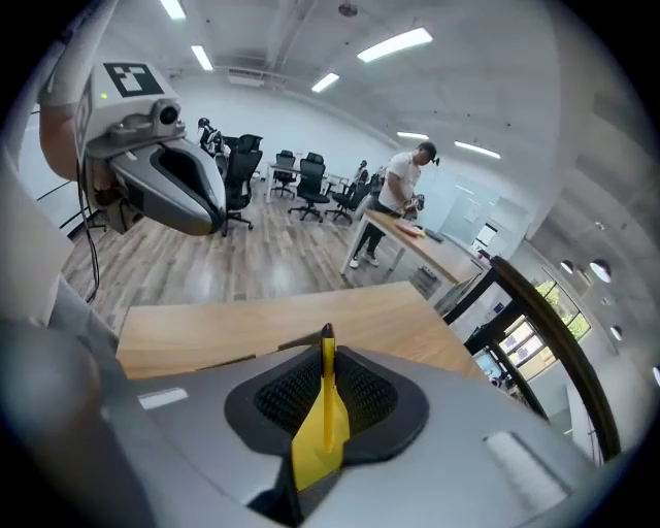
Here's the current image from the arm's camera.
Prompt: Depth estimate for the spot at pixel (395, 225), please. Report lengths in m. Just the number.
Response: 1.29

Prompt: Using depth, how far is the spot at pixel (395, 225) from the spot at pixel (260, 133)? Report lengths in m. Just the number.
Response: 5.09

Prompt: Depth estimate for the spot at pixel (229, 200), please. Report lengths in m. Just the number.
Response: 1.54

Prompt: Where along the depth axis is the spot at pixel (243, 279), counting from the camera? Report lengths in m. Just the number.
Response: 1.29

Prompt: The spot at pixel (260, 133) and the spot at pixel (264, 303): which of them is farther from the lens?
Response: spot at pixel (260, 133)

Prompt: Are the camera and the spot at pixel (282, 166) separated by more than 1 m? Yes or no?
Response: Yes

